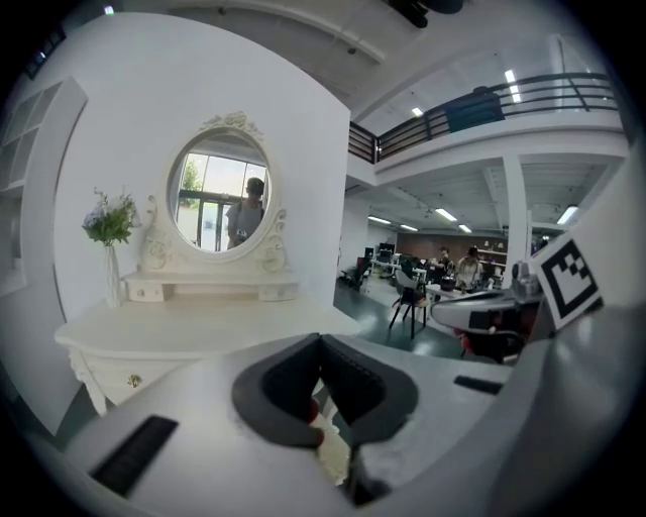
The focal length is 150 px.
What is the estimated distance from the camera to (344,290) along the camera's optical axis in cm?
367.3

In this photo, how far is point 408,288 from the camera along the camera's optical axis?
1720 millimetres

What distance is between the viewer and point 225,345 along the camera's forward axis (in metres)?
0.313

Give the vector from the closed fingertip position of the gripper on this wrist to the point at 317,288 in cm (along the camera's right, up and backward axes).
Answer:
(-3.6, -12.3, -78.4)

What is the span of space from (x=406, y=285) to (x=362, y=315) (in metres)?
0.849

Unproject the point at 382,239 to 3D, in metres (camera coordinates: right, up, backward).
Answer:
(2.071, 0.653, -5.054)

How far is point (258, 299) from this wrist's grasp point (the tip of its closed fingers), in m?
0.594

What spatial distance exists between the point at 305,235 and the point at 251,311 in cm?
46.4

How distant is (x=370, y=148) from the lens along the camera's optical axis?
2995 mm

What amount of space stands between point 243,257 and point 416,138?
3.491m

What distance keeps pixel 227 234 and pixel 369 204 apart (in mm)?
4744

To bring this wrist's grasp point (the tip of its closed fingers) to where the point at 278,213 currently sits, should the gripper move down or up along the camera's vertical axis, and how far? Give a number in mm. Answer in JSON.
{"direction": "up", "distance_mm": 269}

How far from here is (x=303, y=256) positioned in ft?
2.680

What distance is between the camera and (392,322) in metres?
1.901

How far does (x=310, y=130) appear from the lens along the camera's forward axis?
28.78 inches

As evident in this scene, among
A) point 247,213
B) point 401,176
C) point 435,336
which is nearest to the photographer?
point 247,213

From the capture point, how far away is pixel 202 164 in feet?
1.693

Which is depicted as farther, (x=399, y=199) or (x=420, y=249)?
(x=420, y=249)

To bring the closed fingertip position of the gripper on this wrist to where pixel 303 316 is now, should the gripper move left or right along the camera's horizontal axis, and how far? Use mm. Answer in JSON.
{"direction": "left", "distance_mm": 79}

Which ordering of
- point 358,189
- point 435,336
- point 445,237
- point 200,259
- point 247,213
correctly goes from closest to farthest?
point 200,259
point 247,213
point 435,336
point 358,189
point 445,237

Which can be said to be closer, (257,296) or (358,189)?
(257,296)

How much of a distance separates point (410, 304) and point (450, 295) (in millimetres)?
1045

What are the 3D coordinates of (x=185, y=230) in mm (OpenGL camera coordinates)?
(-590, 121, -522)

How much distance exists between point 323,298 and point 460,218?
5950 millimetres

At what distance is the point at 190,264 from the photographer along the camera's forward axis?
20.80 inches

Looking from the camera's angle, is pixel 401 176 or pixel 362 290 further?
pixel 362 290

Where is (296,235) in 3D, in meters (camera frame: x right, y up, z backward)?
(-0.135, 0.119, -0.779)
